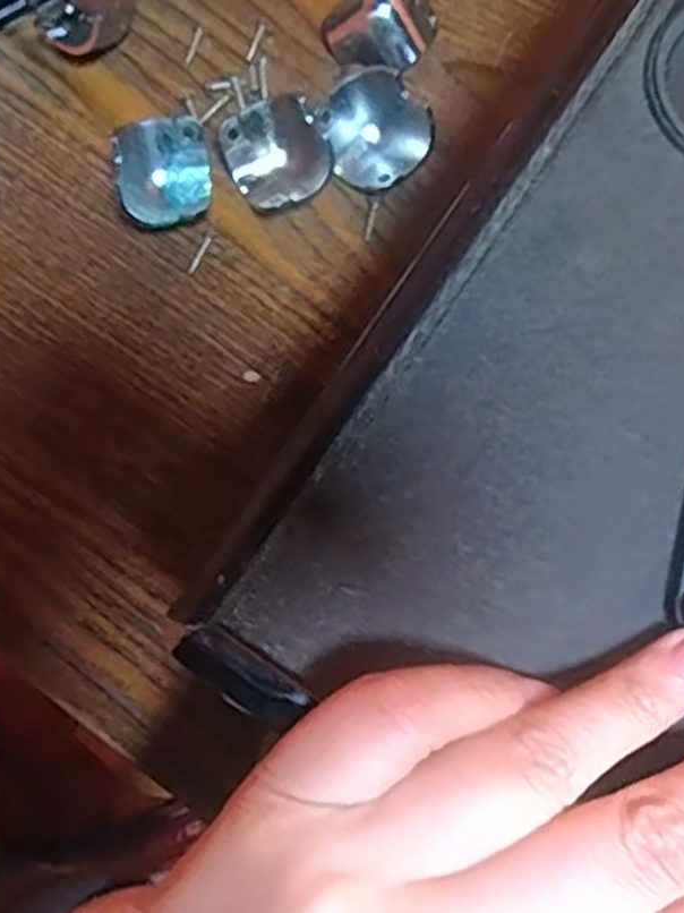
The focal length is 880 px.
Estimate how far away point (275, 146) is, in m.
0.268
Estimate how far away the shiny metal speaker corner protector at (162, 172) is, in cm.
27.8
